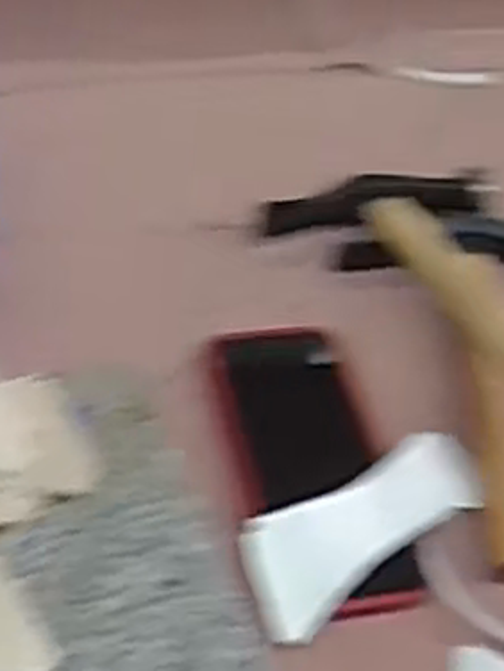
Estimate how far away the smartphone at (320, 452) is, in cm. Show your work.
Edges: (255, 331), (361, 616)
Physical span parallel to the image plane ≈ 15.3 cm
Apparent span = √((361 - 255)² + (616 - 331)²) = 304 px
Focal length ≈ 1210 px
Distance from the camera = focal length × physical span / apparent span = 1210 × 15.3 / 304 = 60.9 cm
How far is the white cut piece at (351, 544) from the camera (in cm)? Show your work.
Edges: (254, 593), (474, 478)
Physical span parallel to the image plane ≈ 12.0 cm
Apparent span = √((474 - 254)² + (593 - 478)²) = 248 px
Distance from the camera = focal length × physical span / apparent span = 1210 × 12.0 / 248 = 58.5 cm
